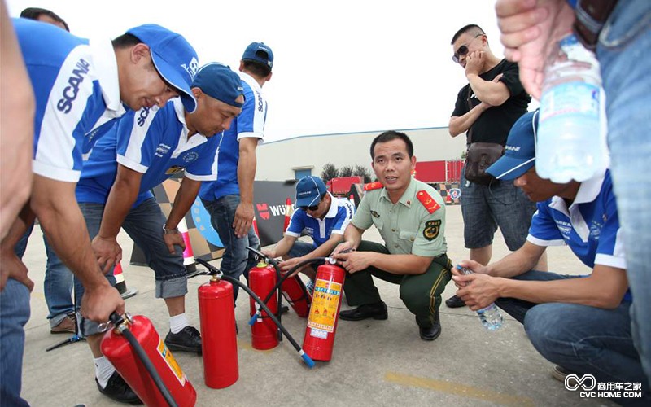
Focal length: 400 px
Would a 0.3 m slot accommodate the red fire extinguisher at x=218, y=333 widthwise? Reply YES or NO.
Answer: YES
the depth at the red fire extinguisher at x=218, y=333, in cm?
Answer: Looks like 136.4 cm.
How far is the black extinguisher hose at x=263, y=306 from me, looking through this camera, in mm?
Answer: About 1474 mm.
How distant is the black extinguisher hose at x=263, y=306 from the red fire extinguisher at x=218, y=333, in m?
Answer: About 0.186 m apart.
